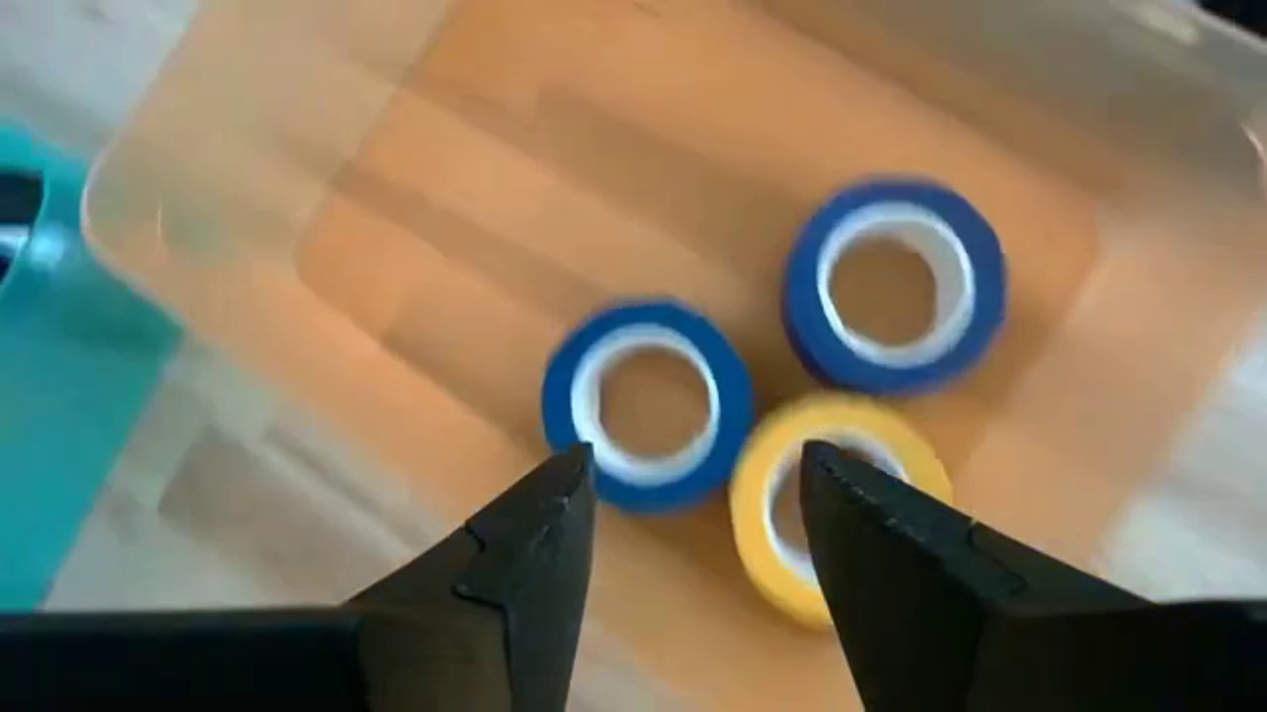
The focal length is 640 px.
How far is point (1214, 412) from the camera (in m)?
0.190
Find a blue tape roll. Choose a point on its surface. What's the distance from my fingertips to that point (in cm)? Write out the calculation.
Where the fingertips would meet: pixel (704, 467), depth ≈ 10.9 cm
Blue tape roll: pixel (640, 483), depth ≈ 18.5 cm
Forward = object depth − fingertip depth = 18.5 − 10.9 = 7.6 cm
Right of the fingertips ≈ -1.1 cm
Down from the fingertips ≈ 1.8 cm
Distance = √(forward² + right² + down²) = √(7.6² + (-1.1)² + 1.8²) = 7.9 cm
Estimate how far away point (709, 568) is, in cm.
20.7
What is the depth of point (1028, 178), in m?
0.200
